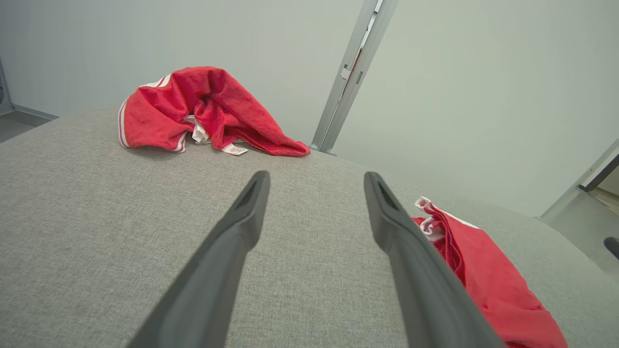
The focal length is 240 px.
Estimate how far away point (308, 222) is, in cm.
27.6
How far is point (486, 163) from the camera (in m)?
0.816
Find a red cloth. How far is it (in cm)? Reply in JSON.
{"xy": [198, 91], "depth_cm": 32.0}
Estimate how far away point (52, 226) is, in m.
0.182
